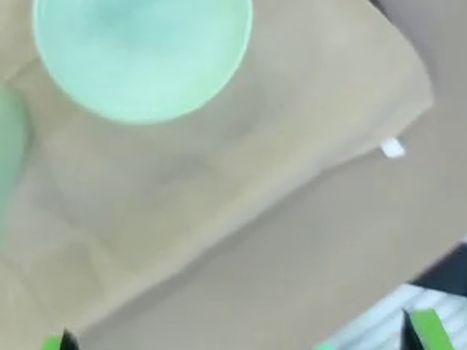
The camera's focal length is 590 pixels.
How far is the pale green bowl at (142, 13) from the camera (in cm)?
30.9
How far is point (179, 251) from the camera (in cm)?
38.1
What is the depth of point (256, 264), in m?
0.417
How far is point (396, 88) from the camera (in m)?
0.362
